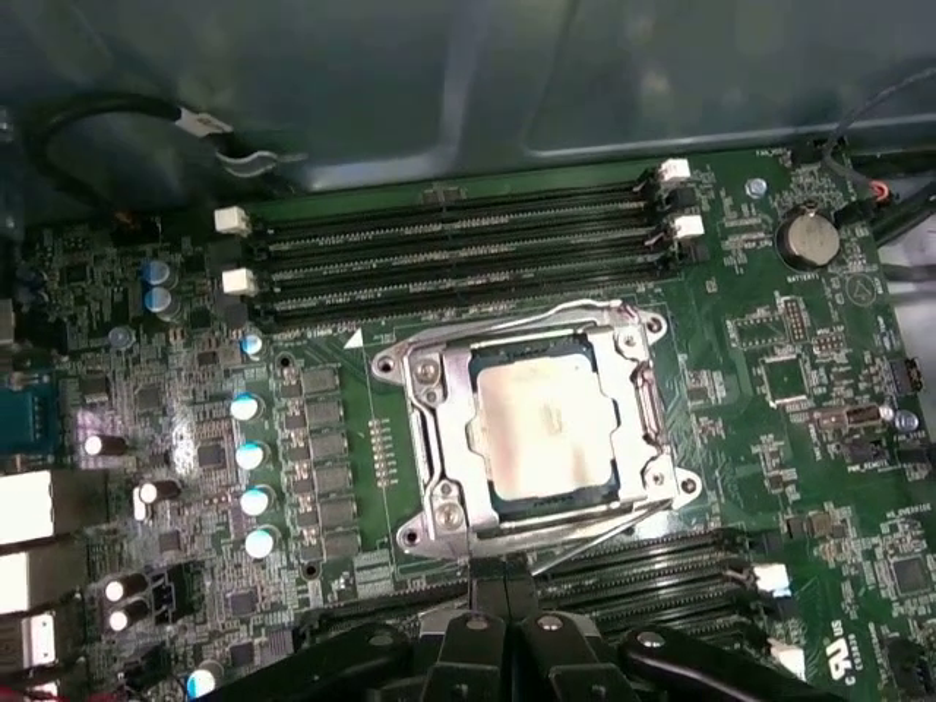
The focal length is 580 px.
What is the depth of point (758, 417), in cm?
20.3
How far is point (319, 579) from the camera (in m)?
0.18
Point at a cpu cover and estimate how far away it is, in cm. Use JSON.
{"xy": [438, 423], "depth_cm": 18.6}
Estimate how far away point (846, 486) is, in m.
0.20
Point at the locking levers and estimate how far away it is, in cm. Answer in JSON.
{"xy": [612, 528], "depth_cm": 18.9}
